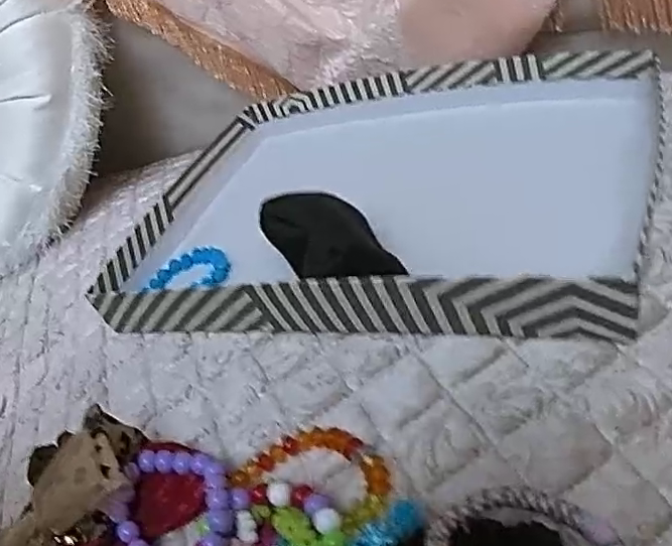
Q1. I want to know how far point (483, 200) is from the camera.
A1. Depth: 337 mm.

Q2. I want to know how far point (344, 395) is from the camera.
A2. Depth: 273 mm.

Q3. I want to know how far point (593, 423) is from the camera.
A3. Depth: 207 mm.

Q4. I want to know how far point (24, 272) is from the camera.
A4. Depth: 605 mm.

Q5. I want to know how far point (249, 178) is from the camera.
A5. Depth: 488 mm.

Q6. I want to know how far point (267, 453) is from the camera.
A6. Depth: 257 mm.

